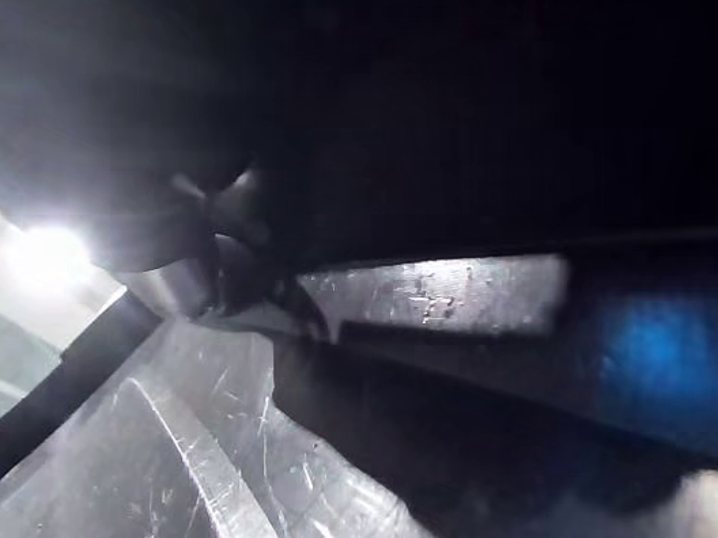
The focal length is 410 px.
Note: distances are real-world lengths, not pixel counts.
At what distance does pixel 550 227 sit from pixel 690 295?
1.8cm

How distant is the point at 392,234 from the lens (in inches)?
2.54

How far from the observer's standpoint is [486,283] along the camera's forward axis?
2.08 inches

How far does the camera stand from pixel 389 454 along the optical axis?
0.05 meters

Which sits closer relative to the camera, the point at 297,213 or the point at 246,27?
the point at 246,27

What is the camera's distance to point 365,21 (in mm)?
53

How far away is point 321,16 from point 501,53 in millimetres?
23

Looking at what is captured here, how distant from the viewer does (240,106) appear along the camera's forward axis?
0.170 ft

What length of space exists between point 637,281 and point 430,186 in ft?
0.10

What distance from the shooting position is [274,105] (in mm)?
55

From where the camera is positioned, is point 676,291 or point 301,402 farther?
point 301,402

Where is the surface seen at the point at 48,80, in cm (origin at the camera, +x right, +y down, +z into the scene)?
(-2.6, -1.5, 3.5)

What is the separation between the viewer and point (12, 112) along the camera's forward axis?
3.5cm

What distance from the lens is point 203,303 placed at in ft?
0.23

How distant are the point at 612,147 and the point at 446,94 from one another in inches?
0.85

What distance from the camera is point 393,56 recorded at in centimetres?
5.5

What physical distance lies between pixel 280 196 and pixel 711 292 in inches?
2.14

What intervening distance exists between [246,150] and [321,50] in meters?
0.02

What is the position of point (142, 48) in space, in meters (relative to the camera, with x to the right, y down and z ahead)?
(-0.019, -0.020, 0.038)

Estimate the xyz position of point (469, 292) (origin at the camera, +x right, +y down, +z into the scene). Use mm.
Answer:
(14, 3, 53)
